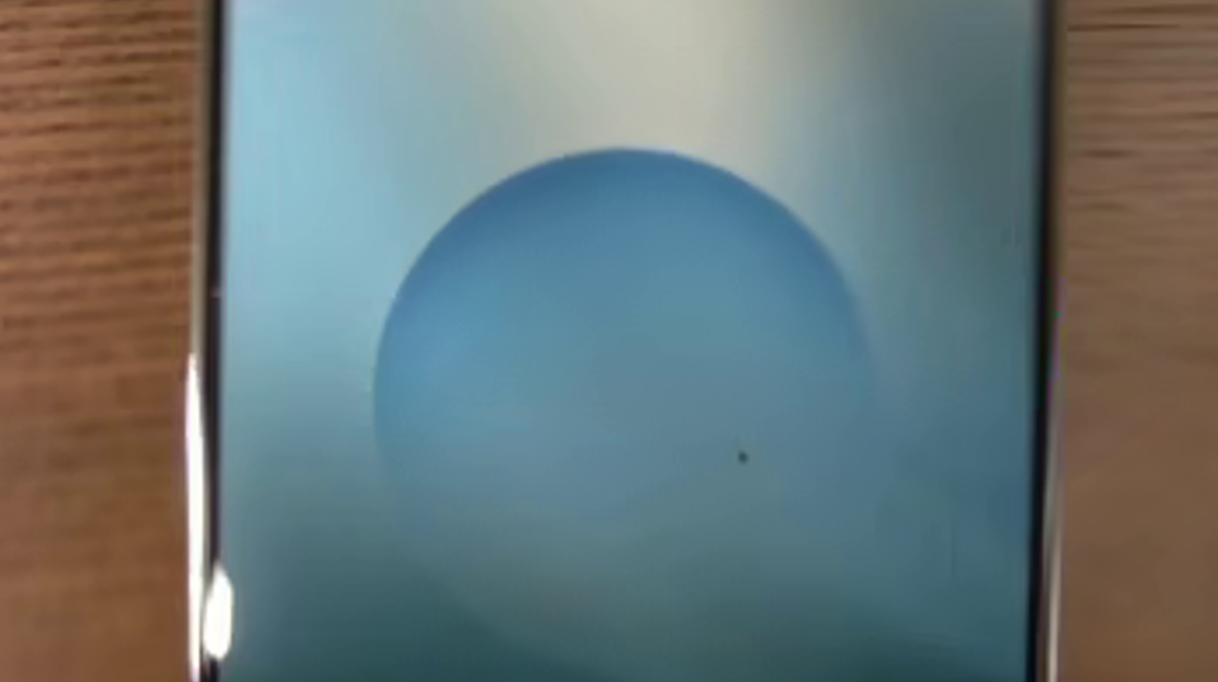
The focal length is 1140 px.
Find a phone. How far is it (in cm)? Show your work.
Position in the image: (624, 337)
Edge pixels: (197, 418), (1047, 425)
Apparent span = sqrt((1047 - 197)**2 + (425 - 418)**2) = 850 px
Real span ~ 6.8 cm
Distance = focal length * real span / apparent span = 1140 * 6.8 / 850 = 9.1 cm
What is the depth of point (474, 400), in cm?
8.7
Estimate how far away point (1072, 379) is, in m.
0.13
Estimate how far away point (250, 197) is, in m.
0.08
